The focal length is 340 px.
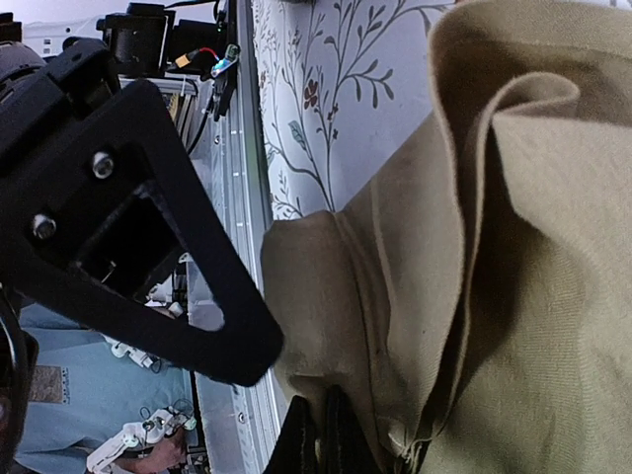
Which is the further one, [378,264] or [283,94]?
[283,94]

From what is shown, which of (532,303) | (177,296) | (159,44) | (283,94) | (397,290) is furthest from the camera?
(177,296)

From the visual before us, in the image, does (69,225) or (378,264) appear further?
(378,264)

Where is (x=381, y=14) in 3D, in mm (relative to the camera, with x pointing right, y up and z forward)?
(23, 79, 102)

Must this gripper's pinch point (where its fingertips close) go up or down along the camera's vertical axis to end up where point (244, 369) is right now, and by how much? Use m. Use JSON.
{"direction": "up", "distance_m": 0.021}

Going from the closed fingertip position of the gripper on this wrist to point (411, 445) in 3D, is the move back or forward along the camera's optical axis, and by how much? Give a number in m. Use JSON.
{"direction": "back", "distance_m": 0.018}

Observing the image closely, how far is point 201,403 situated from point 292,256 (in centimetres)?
60.8

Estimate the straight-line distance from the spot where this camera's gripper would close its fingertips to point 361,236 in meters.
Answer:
0.05

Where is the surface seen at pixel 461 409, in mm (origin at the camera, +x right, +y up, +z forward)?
(32, -39, 64)

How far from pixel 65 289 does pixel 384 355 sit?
0.09 metres

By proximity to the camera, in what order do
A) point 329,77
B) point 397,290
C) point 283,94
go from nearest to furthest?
1. point 397,290
2. point 329,77
3. point 283,94

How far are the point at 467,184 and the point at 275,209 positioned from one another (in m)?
0.14

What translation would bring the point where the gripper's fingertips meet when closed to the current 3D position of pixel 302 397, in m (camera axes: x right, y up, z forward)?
(-0.006, 0.007, -0.006)

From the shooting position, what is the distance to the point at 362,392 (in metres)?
0.09

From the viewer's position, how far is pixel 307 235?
10.8 cm

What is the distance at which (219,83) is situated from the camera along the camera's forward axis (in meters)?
0.34

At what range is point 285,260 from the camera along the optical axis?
106mm

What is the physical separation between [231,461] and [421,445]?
14.08 inches

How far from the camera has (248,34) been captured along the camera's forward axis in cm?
28.6

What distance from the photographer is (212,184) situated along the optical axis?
0.37 m

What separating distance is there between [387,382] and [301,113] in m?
0.13

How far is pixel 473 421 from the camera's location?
0.197 feet

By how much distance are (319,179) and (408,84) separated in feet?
0.20

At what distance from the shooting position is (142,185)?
0.08 m

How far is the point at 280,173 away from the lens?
0.18 metres

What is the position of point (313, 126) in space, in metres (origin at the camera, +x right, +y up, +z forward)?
(-0.002, 0.050, 0.150)
